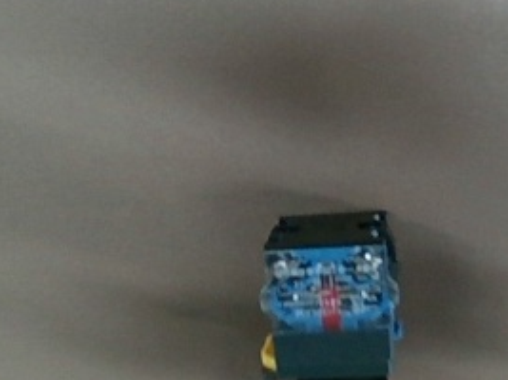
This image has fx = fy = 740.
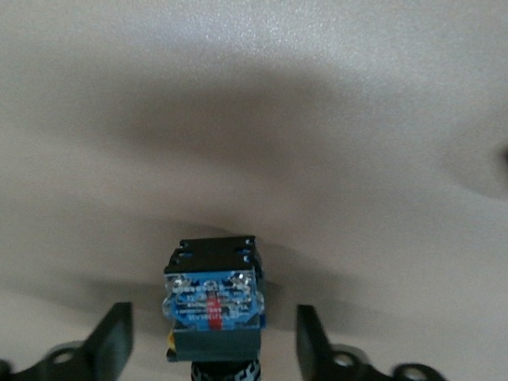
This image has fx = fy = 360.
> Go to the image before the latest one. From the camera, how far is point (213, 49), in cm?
Around 20.8 cm.
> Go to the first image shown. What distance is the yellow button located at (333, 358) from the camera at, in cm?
Approximately 19.8 cm.
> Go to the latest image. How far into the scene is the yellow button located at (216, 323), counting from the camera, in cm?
About 13.1 cm.
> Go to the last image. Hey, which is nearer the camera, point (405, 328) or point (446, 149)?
I'd say point (446, 149).
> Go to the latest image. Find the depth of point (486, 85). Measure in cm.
It's 13.0 cm away.
